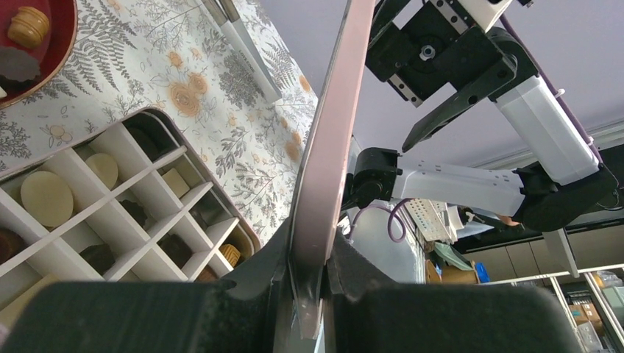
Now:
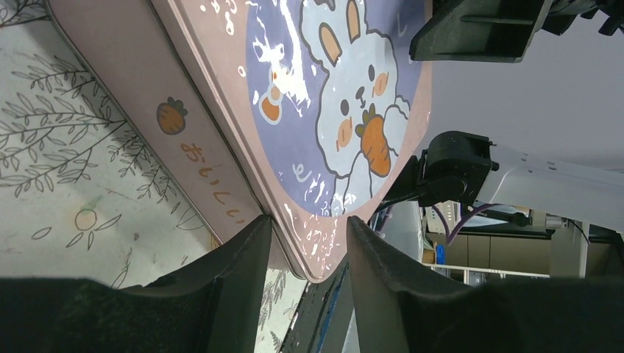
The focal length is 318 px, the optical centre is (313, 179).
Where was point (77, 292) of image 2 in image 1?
on the gripper
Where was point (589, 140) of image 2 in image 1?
[509, 125]
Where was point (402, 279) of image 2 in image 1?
on the gripper
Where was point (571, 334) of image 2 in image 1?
on the gripper
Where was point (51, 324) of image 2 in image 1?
on the gripper
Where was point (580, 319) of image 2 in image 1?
on the gripper
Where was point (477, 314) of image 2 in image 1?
on the gripper
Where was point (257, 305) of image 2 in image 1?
on the gripper
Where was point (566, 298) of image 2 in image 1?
on the gripper
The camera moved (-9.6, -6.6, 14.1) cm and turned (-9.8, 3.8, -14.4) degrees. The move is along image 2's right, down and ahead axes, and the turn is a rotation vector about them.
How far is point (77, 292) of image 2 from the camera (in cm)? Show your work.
In image 1: it moves with the camera, so can't triangulate
Depth by eye ≈ 3.2 cm
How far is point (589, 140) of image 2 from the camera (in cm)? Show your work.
In image 1: (509, 125)
Lens distortion: small
Without the rotation = (509, 125) rotated by (9.8, -3.8, 14.4) degrees = (500, 119)
Shift in x = 500 - 589 = -89 px
Pixels from centre = 500 - 313 = 187 px
Depth = (focal length × move right - pixels from centre × move ahead) / shift = (318 × (-9.6) - 187 × 14.1) / (-89) = (-3052.8 - 2636.7) / (-89) = -5689.5 / (-89) = 63.9 cm
